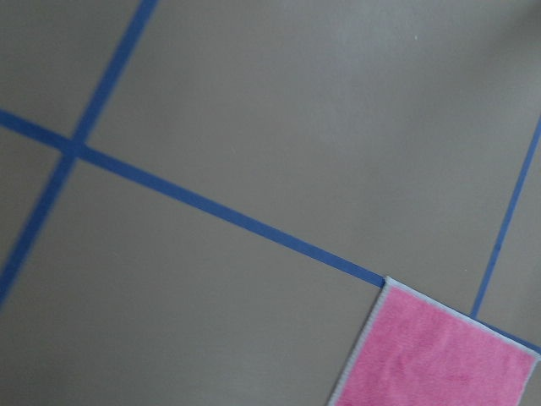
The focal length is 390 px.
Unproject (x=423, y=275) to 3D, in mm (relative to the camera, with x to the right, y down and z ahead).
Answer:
(145, 67, 370)

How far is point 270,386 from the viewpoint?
1.045ft

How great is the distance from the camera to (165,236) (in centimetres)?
27.9

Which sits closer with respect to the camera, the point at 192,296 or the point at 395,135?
the point at 192,296

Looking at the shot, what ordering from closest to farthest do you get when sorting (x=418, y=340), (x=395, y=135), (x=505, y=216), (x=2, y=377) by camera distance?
(x=2, y=377) → (x=395, y=135) → (x=418, y=340) → (x=505, y=216)

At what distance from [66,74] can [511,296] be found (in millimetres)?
458

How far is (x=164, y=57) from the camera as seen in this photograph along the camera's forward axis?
0.884ft

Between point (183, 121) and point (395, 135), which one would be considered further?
point (395, 135)

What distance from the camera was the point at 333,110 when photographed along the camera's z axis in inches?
12.63

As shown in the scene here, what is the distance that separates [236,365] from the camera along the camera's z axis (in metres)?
0.306

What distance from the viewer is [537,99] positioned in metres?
0.408

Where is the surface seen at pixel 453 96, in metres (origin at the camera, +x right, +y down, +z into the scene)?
(0.171, -0.102, 0.366)

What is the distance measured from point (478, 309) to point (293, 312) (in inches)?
8.17

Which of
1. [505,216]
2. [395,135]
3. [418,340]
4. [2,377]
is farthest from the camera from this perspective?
[505,216]

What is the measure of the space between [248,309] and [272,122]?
147 mm

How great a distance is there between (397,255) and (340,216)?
0.072m

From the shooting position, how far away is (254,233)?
0.304 m

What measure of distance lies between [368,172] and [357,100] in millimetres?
61

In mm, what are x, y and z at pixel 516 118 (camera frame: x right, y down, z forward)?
(252, -88, 399)

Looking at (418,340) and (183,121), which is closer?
(183,121)

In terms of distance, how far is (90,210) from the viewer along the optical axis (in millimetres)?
259

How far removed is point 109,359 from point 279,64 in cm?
24.7

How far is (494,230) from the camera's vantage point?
0.399 meters
